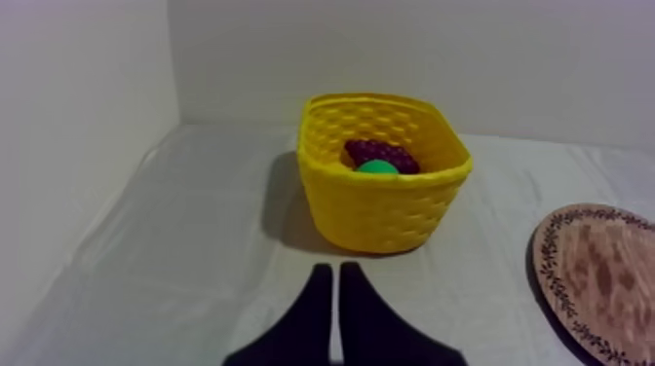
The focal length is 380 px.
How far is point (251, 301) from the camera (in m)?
0.364
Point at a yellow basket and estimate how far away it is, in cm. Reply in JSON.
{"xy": [383, 213], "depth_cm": 37.0}
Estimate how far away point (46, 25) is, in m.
0.317
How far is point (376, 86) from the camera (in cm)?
65.8
